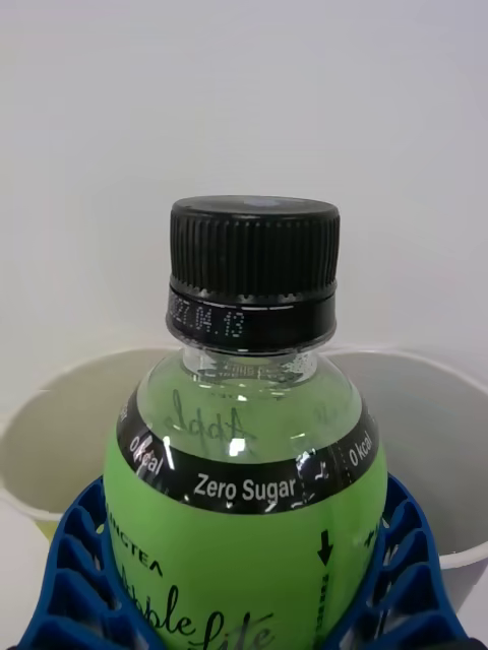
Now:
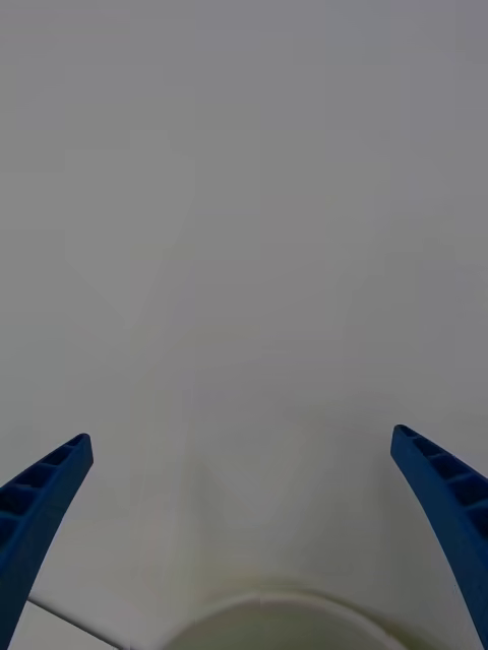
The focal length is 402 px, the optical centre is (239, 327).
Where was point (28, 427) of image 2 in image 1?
out of view
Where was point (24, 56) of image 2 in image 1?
out of view
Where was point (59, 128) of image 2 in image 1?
out of view
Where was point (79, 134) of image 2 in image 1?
out of view
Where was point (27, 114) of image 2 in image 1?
out of view
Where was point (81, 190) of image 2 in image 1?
out of view
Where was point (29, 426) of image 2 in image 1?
out of view
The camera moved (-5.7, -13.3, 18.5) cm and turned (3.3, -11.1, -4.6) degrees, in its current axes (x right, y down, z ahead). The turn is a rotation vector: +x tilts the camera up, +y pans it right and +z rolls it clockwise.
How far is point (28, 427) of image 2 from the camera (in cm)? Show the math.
Match in image 1: out of view, so can't triangulate
Depth ≈ 28.8 cm
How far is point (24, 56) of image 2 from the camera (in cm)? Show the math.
Match in image 1: out of view, so can't triangulate
Depth ≈ 34.6 cm
